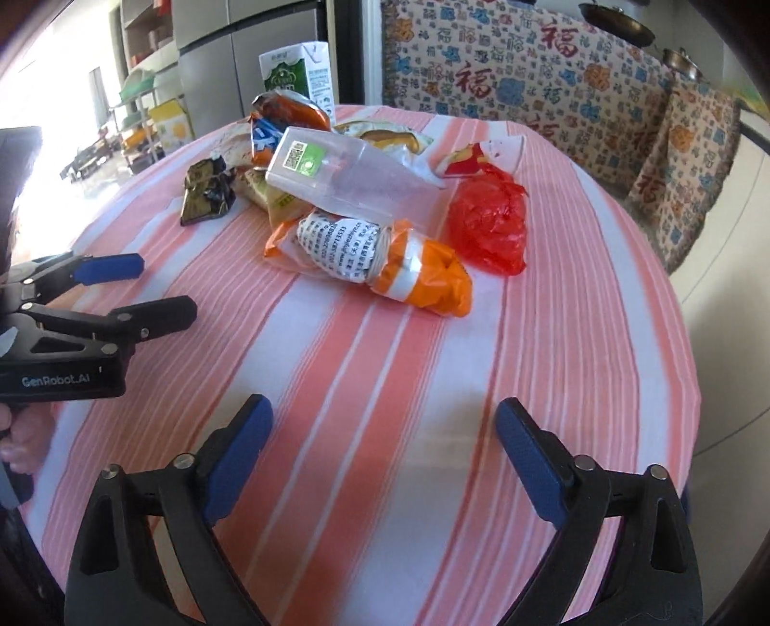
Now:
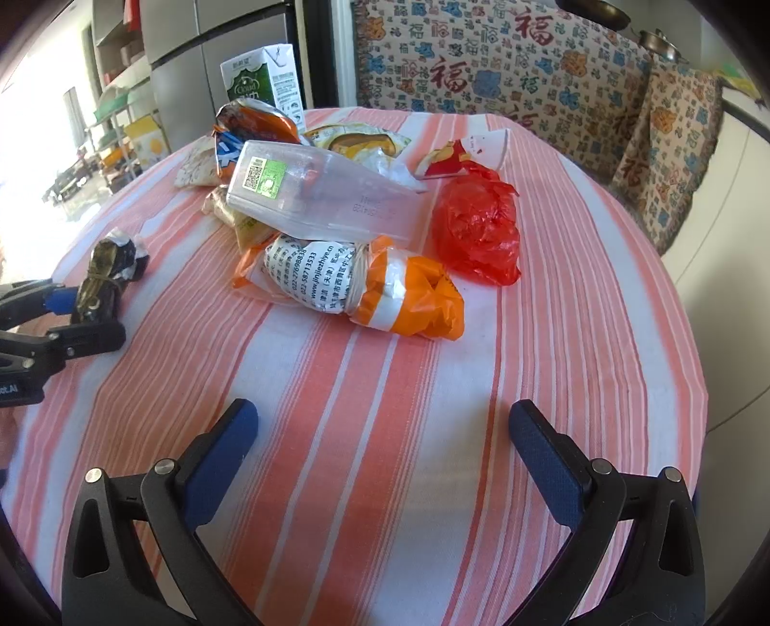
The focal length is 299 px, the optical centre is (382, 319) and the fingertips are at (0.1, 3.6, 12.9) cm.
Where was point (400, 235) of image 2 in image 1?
[419, 223]
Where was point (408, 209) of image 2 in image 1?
[428, 200]
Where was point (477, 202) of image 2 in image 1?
[490, 197]
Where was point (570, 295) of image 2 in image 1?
[571, 288]
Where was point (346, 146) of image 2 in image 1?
[374, 140]
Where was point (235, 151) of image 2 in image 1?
[270, 137]
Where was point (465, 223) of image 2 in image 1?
[477, 215]
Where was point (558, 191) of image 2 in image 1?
[568, 196]
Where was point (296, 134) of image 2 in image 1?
[329, 125]
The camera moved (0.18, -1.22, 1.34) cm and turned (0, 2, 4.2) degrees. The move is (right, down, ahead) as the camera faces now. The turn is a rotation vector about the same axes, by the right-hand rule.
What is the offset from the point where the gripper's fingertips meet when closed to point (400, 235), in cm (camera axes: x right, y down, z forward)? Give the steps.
Match in image 1: (419, 223)
Lens distortion: too large to triangulate
Depth by eye ~ 15.0 cm
Right of the camera = (x - centre x) * depth / focal length = (400 - 382) * 15.0 / 299 = 0.9 cm
Down from the camera = (y - centre y) * depth / focal length = (235 - 319) * 15.0 / 299 = -4.2 cm
From the fingertips = (right, down, depth) - fingertips = (0.9, -4.2, 15.0) - (0.1, 3.6, 12.9) = (0.8, -7.8, 2.1) cm
Would the fingertips close on that exact spot? no
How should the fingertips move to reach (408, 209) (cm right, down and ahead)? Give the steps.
Match in image 1: (428, 200)
Lens distortion: too large to triangulate
Depth by eye ~ 14.8 cm
Right of the camera ~ 1.4 cm
Down from the camera ~ -5.8 cm
From the fingertips = (right, down, depth) - fingertips = (1.4, -5.8, 14.8) - (0.1, 3.6, 12.9) = (1.3, -9.4, 1.9) cm
Would the fingertips close on that exact spot? no
